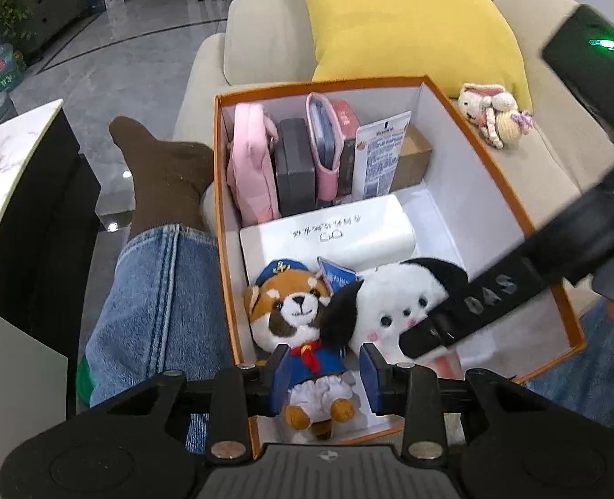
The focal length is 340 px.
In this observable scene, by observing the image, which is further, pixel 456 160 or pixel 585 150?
pixel 585 150

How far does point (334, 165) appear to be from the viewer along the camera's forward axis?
269 mm

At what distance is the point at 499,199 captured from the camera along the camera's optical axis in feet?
0.793

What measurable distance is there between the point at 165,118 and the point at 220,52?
28.73 inches

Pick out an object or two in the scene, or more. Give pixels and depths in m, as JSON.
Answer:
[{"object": "yellow cushion", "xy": [412, 29], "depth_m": 0.440}, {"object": "beige sofa", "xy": [259, 39], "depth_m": 0.526}]

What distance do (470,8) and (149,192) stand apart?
1.975 ft

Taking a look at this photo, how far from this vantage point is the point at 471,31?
451mm

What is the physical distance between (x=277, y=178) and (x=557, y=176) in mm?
395

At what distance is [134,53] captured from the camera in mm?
1626

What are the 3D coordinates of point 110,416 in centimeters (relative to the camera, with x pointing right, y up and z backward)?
(-4.8, -3.8, -6.4)

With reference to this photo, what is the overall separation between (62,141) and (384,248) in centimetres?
73.1

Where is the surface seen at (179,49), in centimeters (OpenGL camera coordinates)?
(-72.4, 112.2, -158.1)

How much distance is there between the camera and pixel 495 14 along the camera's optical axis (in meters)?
0.460

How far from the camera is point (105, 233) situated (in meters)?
0.809

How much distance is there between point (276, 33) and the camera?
1.727ft

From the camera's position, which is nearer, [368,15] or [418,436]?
[418,436]

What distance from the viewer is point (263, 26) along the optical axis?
0.528 meters

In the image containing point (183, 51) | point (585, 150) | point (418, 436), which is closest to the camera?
point (418, 436)
